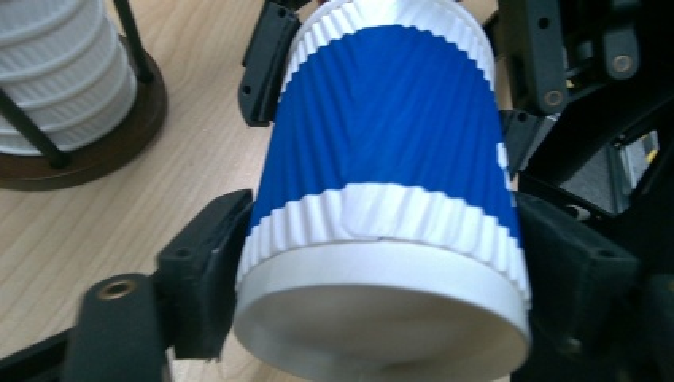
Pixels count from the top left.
In terms of depth, which comes first from the camera: point x=398, y=56 or point x=61, y=204?
point x=398, y=56

What depth would a depth sensor at the camera report for point x=317, y=23 in inches? Leave out the unit.
3.5

Could you check if point x=617, y=327 is closer to the camera than 1.9 inches? Yes or no?
no

Looking at this photo, is point x=388, y=86 or point x=526, y=77 farther from where the picture was taken?
point x=526, y=77

what is distance between point x=617, y=327 and point x=271, y=129
In inches, please. Leave out the unit.
7.3

